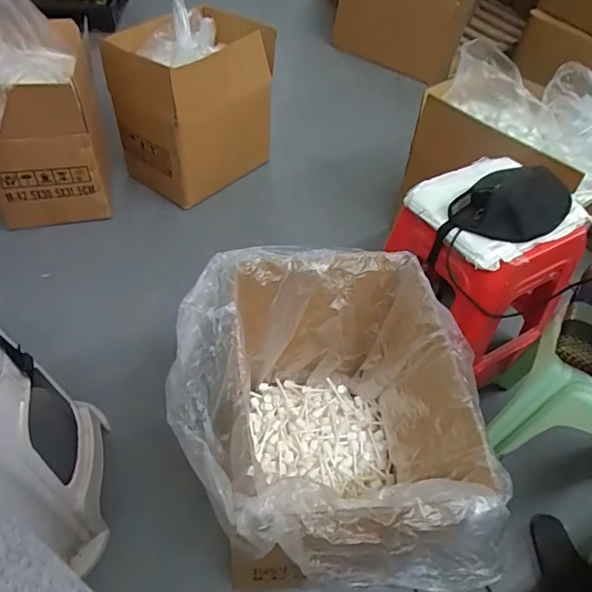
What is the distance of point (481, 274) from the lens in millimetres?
907

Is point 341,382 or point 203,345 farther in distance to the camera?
point 341,382

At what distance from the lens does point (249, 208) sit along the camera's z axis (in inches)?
70.03

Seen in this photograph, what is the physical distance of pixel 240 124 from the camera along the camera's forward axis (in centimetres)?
153.8

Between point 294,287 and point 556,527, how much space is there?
773 mm

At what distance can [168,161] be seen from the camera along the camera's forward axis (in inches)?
60.52

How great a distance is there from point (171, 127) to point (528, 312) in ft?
3.68

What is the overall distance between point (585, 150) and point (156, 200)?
4.293ft

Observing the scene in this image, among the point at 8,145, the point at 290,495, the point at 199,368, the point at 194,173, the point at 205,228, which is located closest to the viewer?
the point at 290,495

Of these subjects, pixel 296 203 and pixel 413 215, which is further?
pixel 296 203

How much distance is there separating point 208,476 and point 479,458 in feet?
1.18

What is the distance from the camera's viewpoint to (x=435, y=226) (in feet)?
3.18

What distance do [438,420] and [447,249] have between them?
1.173 ft

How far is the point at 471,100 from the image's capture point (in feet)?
4.31

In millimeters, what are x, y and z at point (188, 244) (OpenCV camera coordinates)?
(-390, -187, 1759)

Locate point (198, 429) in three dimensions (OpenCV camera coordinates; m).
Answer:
(-0.134, 0.183, 0.665)

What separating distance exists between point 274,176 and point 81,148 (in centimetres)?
67.8

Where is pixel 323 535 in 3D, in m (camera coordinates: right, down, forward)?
(0.032, 0.275, 0.556)

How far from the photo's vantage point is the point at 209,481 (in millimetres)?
616

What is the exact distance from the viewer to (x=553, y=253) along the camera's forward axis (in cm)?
94.0

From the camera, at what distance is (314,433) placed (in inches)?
38.99

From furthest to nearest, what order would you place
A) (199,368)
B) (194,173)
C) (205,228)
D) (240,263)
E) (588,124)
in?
(205,228), (194,173), (588,124), (240,263), (199,368)

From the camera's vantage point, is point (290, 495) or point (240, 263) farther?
point (240, 263)
